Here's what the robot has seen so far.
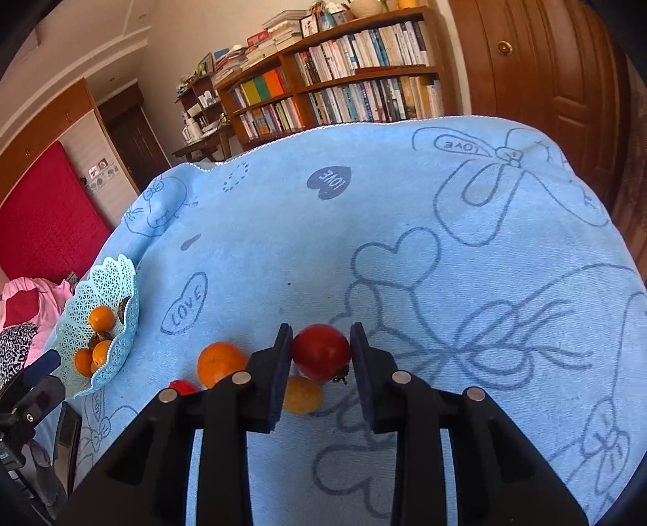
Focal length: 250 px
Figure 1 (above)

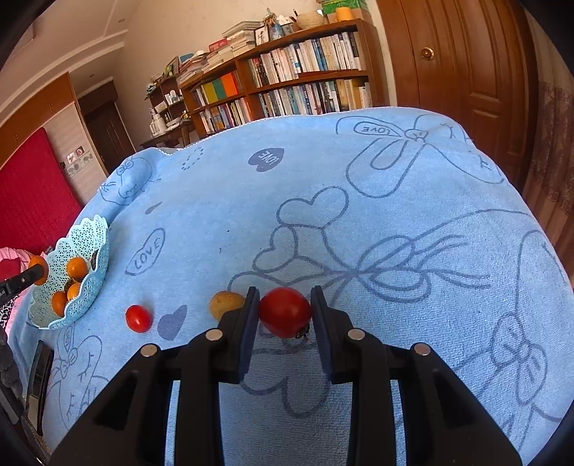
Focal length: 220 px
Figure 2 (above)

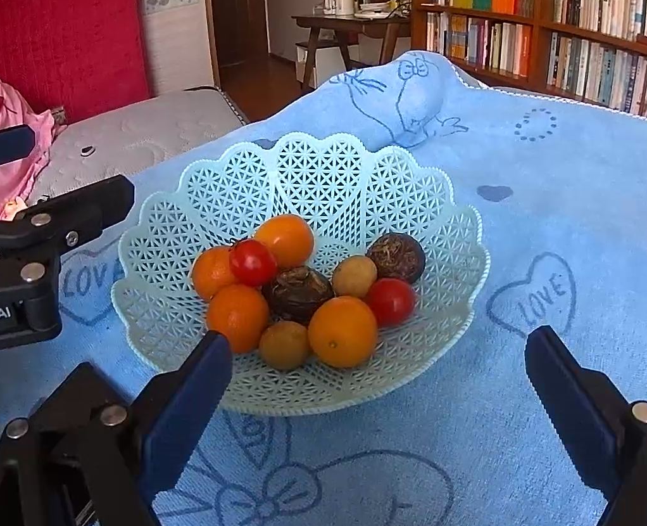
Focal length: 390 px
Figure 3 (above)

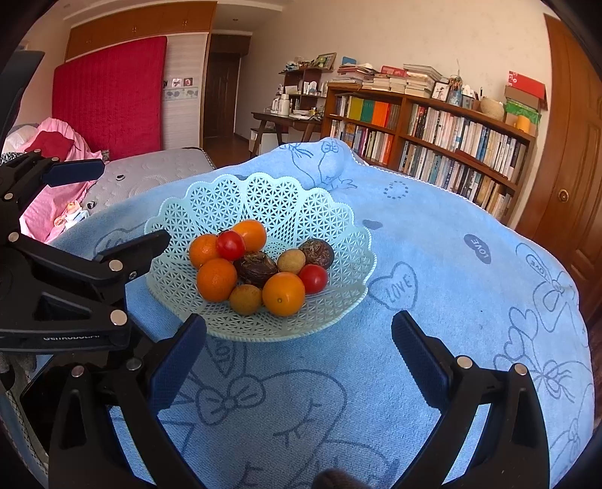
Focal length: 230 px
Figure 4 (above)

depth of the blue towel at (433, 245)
31.5 centimeters
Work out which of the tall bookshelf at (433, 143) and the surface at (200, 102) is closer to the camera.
The tall bookshelf at (433, 143)
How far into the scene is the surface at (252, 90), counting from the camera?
373.4 centimeters
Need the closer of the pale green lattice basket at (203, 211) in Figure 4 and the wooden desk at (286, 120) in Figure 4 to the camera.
The pale green lattice basket
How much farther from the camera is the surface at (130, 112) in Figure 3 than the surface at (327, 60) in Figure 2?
113.4 centimeters
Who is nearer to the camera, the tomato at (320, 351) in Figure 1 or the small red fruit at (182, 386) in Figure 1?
The tomato
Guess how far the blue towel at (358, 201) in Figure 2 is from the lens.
21.6 centimeters
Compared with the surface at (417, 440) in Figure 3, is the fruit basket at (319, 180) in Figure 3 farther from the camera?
Yep
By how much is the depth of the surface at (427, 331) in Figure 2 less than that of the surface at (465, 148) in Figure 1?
16.6 centimeters
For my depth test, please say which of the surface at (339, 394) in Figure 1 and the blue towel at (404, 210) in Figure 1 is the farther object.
The blue towel at (404, 210) in Figure 1
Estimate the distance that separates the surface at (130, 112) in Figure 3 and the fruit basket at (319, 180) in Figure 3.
218.4 centimeters
